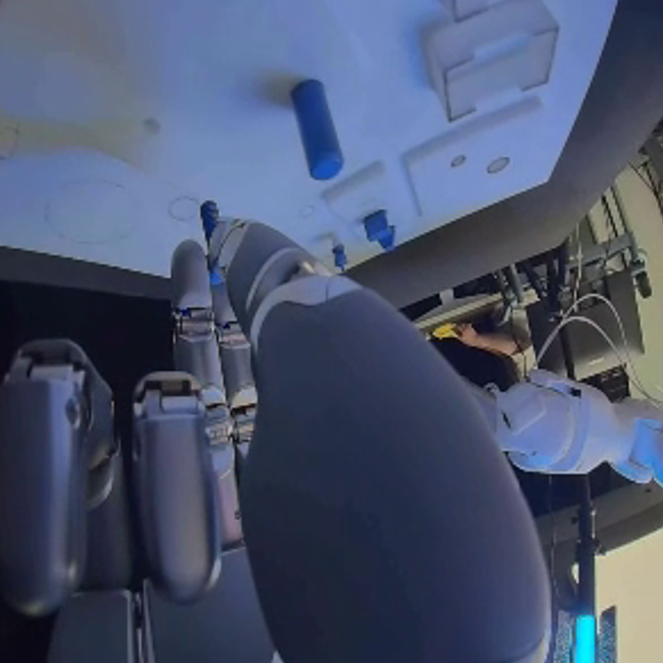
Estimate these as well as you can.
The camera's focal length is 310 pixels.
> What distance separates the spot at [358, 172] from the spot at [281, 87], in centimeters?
about 9.6 centimeters
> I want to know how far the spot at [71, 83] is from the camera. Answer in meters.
about 0.087 meters
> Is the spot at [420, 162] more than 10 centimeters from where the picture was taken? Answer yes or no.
yes
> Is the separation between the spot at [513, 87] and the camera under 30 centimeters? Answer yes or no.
yes
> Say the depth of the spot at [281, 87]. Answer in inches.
about 5.5 inches
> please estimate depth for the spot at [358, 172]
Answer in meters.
about 0.224 meters
